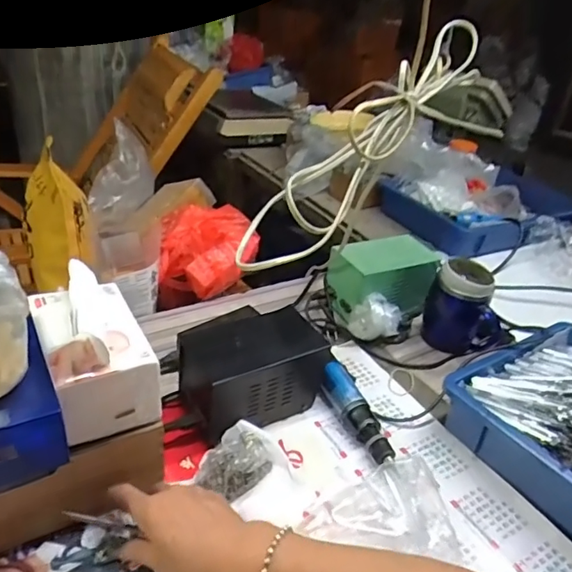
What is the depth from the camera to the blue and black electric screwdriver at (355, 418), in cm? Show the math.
Opposite edges: (326, 364), (384, 462)
Real span across the line of sight: about 14.2 cm
Apparent span = sqrt((384 - 326)^2 + (462 - 364)^2) = 114 px
Focal length: about 510 px
Distance = focal length * real span / apparent span = 510 * 14.2 / 114 = 63.5 cm
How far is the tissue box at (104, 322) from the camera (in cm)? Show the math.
Opposite edges: (72, 258), (120, 431)
Real span across the line of sight: about 16.5 cm
Apparent span = sqrt((120 - 72)^2 + (431 - 258)^2) = 180 px
Distance = focal length * real span / apparent span = 510 * 16.5 / 180 = 46.8 cm
